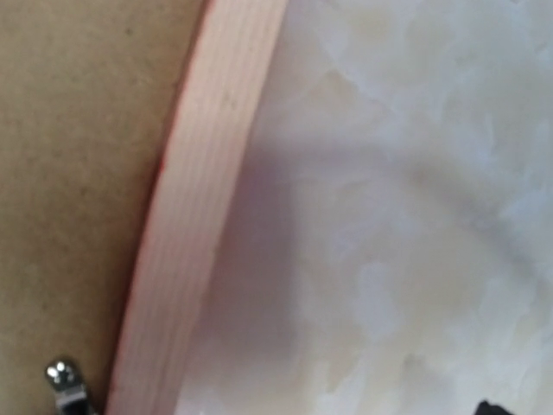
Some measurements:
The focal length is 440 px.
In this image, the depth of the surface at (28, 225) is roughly 0.089 m.
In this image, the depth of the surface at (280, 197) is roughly 0.115 m.
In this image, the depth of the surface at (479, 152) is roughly 0.130 m.
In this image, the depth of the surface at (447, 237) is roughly 0.131 m.
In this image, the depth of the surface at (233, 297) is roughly 0.115 m.
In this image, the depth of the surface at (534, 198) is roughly 0.140 m.
